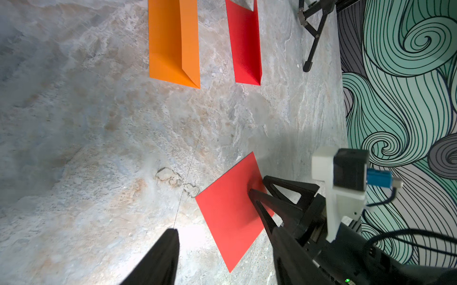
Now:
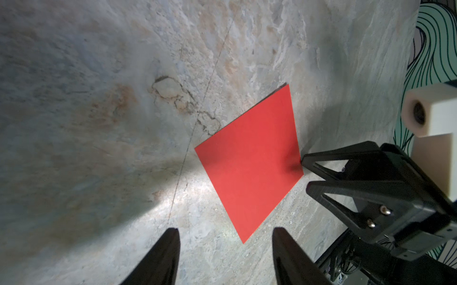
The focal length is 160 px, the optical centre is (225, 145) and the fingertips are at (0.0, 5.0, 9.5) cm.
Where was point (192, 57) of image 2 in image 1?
[179, 153]
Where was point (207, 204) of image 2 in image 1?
[193, 248]
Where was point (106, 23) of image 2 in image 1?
[132, 148]
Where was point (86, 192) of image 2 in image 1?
[114, 249]
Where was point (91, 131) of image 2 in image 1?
[120, 209]
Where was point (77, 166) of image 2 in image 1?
[111, 232]
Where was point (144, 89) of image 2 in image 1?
[151, 178]
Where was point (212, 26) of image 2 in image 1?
[190, 133]
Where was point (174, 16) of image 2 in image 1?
[168, 134]
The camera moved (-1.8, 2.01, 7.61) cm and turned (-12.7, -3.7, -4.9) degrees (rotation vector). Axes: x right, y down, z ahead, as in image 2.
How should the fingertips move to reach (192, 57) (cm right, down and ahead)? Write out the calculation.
In image 1: (179, 153)
Lens distortion: small, but non-square pixels can throw off triangulation
Estimated depth ≈ 11.2 cm
Right of the camera ≈ -2.3 cm
Down from the camera ≈ -5.7 cm
From the fingertips = (right, down, depth) - fingertips = (-2.3, -5.7, 11.2) - (0.0, 5.0, 9.5) = (-2.3, -10.7, 1.7) cm
If I closed now, would that point be between the fingertips? no
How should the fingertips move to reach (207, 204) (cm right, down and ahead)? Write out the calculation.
In image 1: (193, 248)
Lens distortion: small
Without the rotation = (193, 248) rotated by (12.7, 3.7, 4.9) degrees = (200, 200)
Shift in x = 200 - 207 = -7 px, too small to triangulate
Estimated depth ≈ 14.2 cm
Right of the camera ≈ -1.6 cm
Down from the camera ≈ 4.9 cm
From the fingertips = (right, down, depth) - fingertips = (-1.6, 4.9, 14.2) - (0.0, 5.0, 9.5) = (-1.6, -0.1, 4.7) cm
If I closed now, would that point be between the fingertips? no
